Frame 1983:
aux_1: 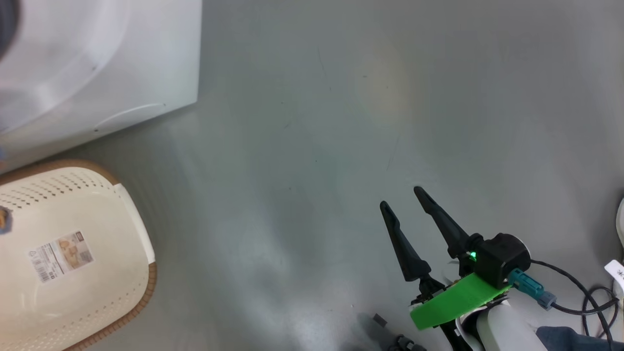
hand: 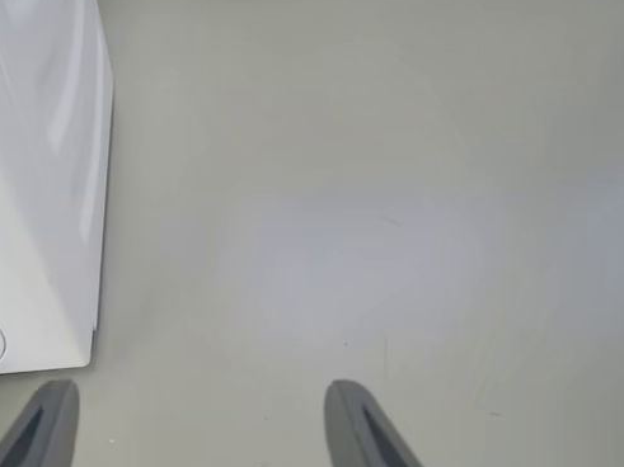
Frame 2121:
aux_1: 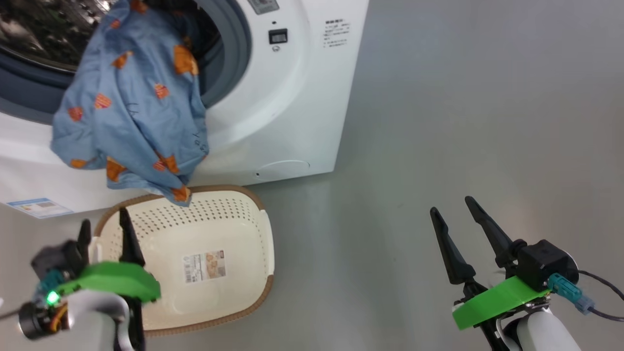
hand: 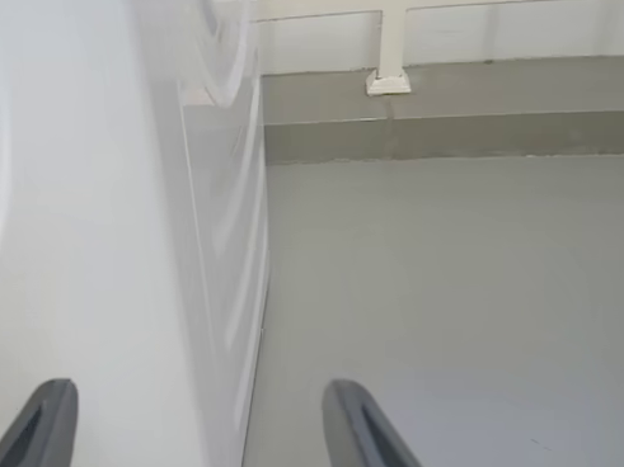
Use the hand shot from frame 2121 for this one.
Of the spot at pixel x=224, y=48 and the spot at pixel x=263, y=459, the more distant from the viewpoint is the spot at pixel x=263, y=459.
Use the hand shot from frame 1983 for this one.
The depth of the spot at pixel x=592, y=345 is 51.6 centimeters.
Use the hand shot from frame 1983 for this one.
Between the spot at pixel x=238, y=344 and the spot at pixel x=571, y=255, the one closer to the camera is the spot at pixel x=238, y=344.
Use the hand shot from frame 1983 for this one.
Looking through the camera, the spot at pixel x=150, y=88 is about 73.0 centimeters away.
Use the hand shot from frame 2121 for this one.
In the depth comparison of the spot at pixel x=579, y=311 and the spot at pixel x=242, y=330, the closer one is the spot at pixel x=242, y=330.
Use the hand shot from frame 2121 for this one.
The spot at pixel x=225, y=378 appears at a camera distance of 45.0 centimeters.
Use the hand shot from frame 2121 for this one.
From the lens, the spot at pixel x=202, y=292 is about 36.6 centimeters away.
